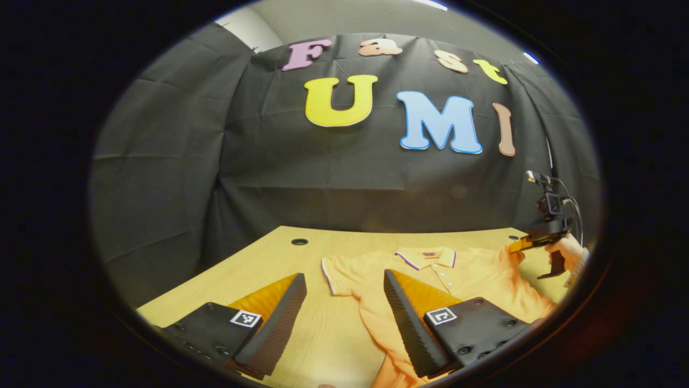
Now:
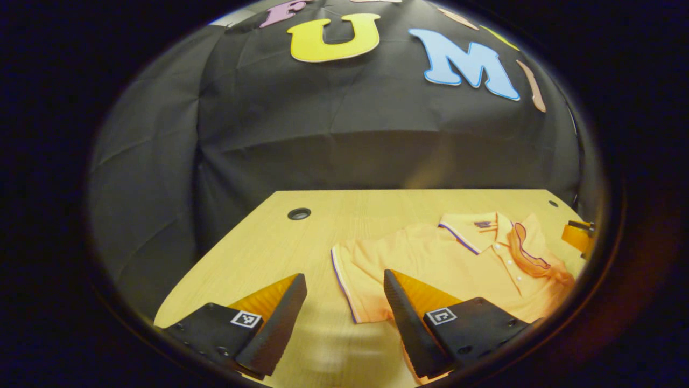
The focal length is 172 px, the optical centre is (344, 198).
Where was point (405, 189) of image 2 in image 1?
[377, 233]
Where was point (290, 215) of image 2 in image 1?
[292, 242]
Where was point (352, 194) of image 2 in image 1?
[338, 233]
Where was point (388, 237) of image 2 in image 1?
[357, 259]
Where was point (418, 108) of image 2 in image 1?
[391, 172]
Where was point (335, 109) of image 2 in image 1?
[332, 169]
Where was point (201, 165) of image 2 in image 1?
[216, 192]
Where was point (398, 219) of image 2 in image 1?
[367, 249]
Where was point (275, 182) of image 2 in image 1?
[280, 220]
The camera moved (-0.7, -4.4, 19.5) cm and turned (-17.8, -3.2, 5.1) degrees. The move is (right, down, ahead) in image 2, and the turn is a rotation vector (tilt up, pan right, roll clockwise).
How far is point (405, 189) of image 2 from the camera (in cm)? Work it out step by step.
Match in image 1: (377, 233)
Lens distortion: small
Without the rotation = (377, 233) rotated by (17.8, 3.2, -5.1) degrees = (387, 176)
Shift in x = 387 - 405 = -18 px
Pixels from centre = 387 - 344 = 43 px
Depth = (focal length * move right - pixels from centre * move ahead) / shift = (172 * (-0.7) - 43 * 19.5) / (-18) = (-120.4 - 838.5) / (-18) = -958.9 / (-18) = 53.3 cm
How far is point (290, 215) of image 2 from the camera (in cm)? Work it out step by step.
Match in image 1: (292, 242)
Lens distortion: too large to triangulate
Estimated depth: about 44.3 cm
